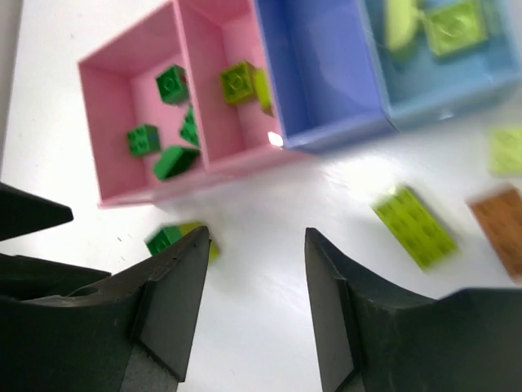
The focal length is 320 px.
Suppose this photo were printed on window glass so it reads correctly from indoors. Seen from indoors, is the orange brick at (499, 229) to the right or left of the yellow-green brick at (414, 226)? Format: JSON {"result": "right"}
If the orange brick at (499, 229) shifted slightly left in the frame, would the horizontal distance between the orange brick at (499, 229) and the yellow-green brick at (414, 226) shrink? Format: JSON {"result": "yes"}
